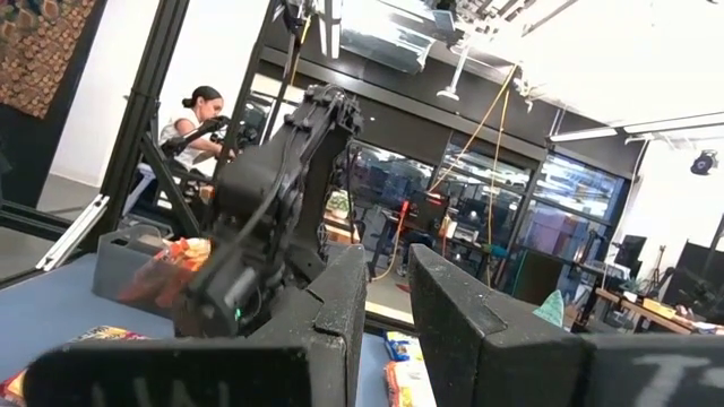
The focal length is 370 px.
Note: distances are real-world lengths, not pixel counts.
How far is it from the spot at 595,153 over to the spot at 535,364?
556cm

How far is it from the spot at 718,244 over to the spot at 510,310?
443cm

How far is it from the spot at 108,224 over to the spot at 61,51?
262cm

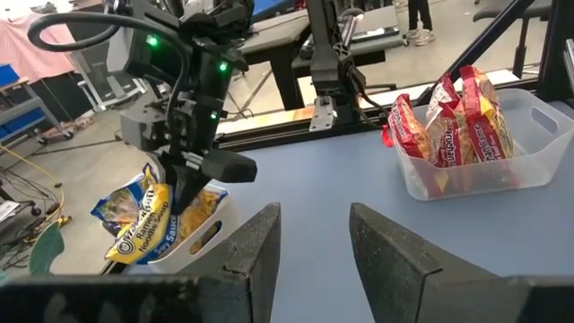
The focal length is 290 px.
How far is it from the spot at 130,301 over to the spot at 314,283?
34cm

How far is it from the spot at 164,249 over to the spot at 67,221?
270cm

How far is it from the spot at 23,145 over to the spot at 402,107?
557cm

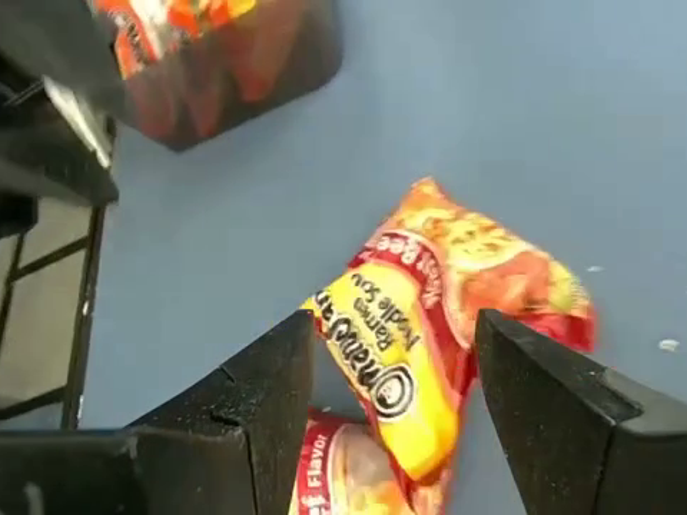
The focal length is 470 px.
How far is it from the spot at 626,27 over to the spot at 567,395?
28cm

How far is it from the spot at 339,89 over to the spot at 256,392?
31cm

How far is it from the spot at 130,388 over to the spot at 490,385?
30cm

